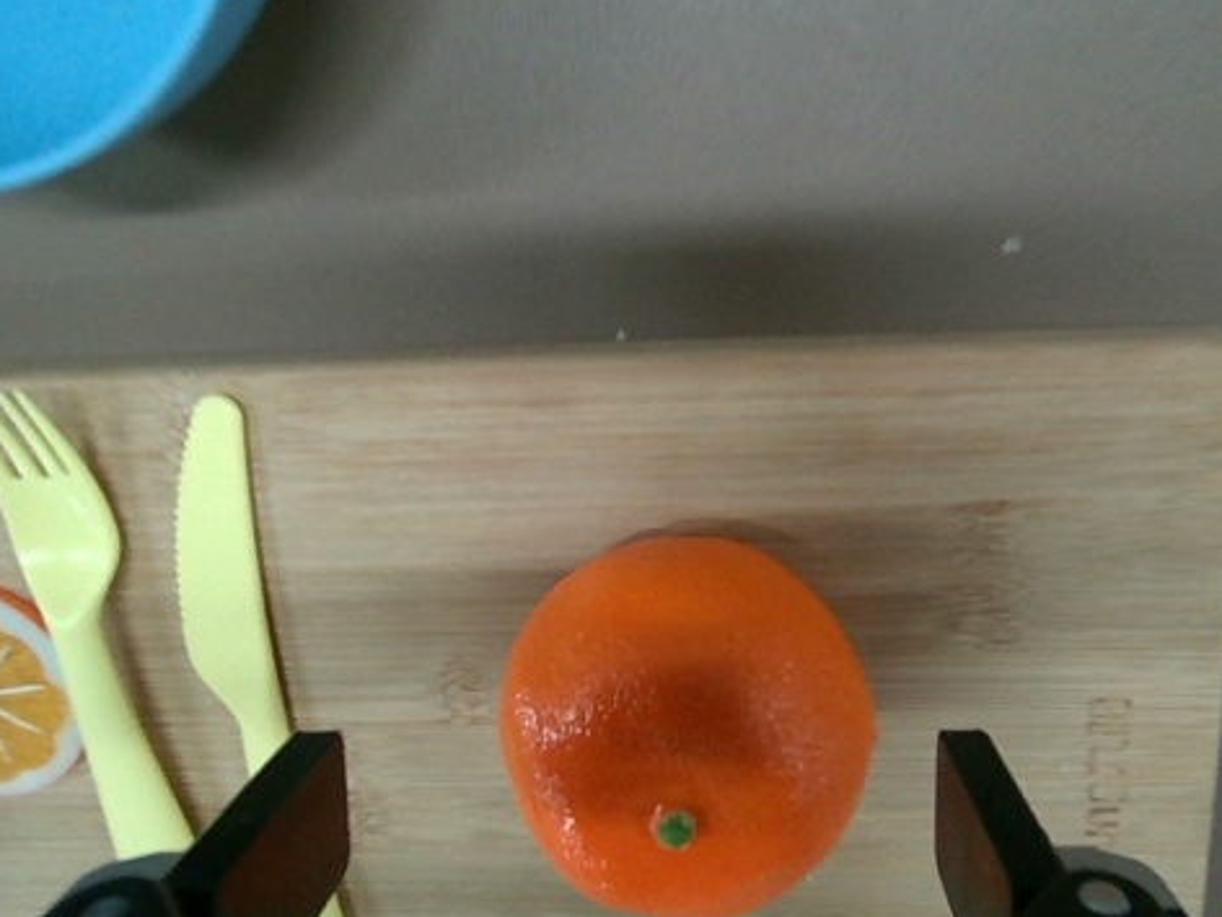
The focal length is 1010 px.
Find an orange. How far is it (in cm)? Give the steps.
Position in the image: (687, 726)
Opposite edges: (586, 563), (783, 892)
Size in pixels = sqrt((783 - 586)**2 + (892 - 563)**2) = 383 px
Actual size ~ 7.3 cm
Distance from the camera = focal length * actual size / size in pixels = 1010 * 7.3 / 383 = 19.3 cm
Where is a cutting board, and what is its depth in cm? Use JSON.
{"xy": [1013, 496], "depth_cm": 22.2}
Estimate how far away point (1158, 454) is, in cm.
21.7
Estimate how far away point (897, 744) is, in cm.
24.0
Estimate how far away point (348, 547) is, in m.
0.235
